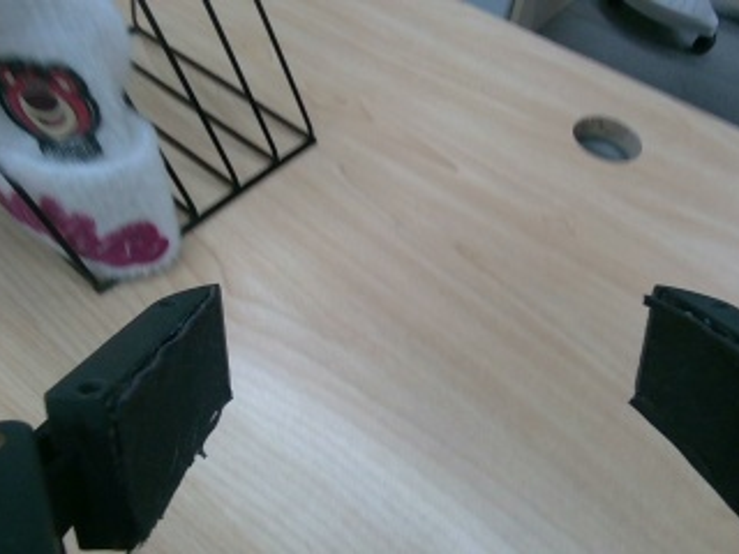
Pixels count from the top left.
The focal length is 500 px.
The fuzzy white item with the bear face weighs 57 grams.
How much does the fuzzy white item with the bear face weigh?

It weighs 57 grams.

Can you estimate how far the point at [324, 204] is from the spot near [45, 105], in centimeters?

14.5 centimeters

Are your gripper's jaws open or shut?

Wide open

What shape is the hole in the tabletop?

The hole in the tabletop is round.

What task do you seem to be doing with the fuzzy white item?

Possibly putting it in or taking it out of the rack

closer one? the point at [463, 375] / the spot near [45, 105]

the spot near [45, 105]

